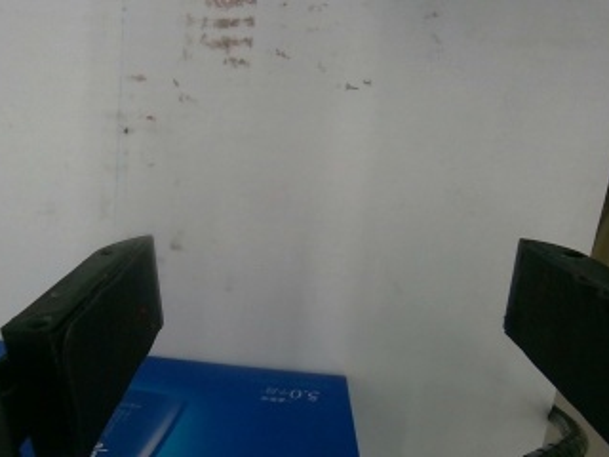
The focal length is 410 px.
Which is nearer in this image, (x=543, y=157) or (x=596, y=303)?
(x=596, y=303)

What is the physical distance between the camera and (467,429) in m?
0.280

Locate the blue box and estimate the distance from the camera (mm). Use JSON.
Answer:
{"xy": [252, 421], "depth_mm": 218}

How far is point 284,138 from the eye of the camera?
9.79 inches

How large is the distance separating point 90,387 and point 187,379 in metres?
0.200

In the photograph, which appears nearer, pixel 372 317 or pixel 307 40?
pixel 307 40

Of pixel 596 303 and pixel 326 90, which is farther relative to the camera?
pixel 326 90

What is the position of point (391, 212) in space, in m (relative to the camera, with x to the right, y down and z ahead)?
(0.053, -0.010, 0.256)

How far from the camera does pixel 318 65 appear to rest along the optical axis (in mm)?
242

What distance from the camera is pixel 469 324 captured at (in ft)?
0.880

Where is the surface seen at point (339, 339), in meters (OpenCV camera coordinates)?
(0.023, 0.072, 0.269)

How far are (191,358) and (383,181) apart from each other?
16.9 centimetres

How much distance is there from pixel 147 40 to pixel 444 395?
291mm

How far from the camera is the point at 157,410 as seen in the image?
21.8 cm

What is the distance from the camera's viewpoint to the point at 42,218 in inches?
10.09

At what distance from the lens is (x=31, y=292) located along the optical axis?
10.39 inches

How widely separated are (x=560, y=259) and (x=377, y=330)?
0.645 ft

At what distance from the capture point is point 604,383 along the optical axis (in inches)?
2.76
